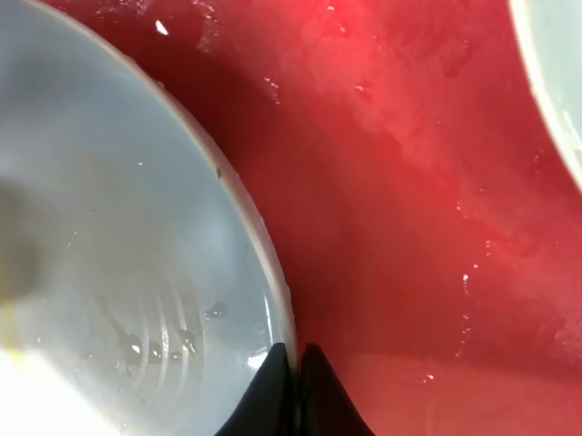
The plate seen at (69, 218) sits 11 cm from the camera.
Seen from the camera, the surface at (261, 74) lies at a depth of 9 cm.
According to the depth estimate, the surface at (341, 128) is 9 cm from the camera.
